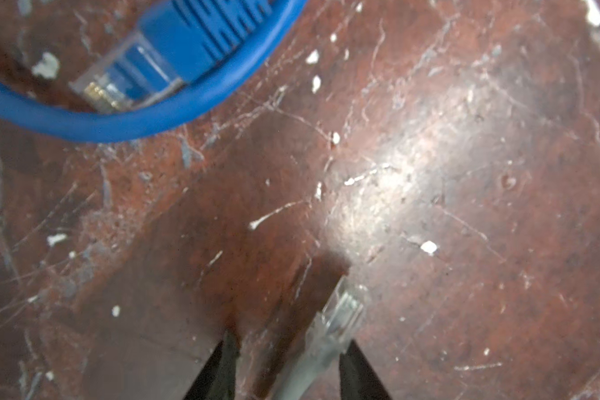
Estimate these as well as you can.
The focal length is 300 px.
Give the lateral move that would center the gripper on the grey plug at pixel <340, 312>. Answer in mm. 18 mm to the right
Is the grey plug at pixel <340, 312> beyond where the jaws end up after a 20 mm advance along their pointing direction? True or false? False
